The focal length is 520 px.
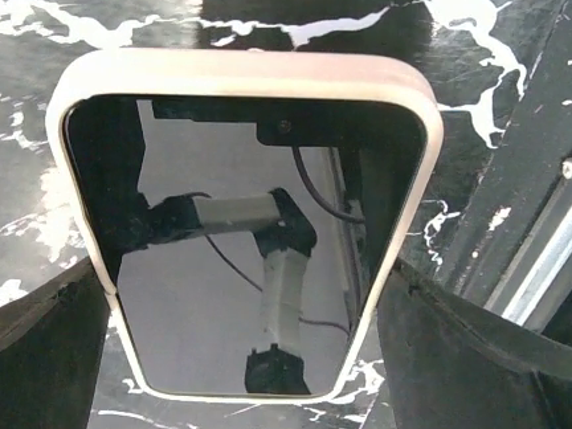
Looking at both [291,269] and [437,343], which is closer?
[437,343]

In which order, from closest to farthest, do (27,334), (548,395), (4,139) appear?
(548,395) → (27,334) → (4,139)

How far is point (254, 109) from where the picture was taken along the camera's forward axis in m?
0.09

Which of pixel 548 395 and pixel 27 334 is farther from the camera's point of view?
pixel 27 334

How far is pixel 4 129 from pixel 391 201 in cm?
14.7

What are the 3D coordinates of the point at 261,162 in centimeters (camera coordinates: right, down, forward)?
(-0.5, -1.1, 10.4)

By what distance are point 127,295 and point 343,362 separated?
7.0 centimetres

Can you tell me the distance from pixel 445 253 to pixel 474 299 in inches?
1.24

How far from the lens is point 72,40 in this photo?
0.16 meters

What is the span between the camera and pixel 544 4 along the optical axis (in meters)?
0.15

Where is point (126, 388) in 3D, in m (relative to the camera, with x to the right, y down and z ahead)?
(-0.084, 0.091, 0.270)

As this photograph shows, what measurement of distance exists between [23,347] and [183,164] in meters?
0.04

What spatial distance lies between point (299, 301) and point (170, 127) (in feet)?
0.21

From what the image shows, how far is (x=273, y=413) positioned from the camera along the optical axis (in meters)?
0.27

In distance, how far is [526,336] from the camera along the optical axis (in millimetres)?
93

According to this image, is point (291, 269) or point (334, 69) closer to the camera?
point (334, 69)

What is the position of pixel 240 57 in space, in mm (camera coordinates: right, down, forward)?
(-8, -28, 91)

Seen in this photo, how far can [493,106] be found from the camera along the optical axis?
0.17 meters

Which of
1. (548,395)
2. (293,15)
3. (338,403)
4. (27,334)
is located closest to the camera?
(548,395)

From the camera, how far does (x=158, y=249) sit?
0.12 metres

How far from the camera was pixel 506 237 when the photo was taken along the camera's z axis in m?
0.20

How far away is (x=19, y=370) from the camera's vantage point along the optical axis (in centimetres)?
8.5

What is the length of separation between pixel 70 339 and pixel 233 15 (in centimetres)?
10.2
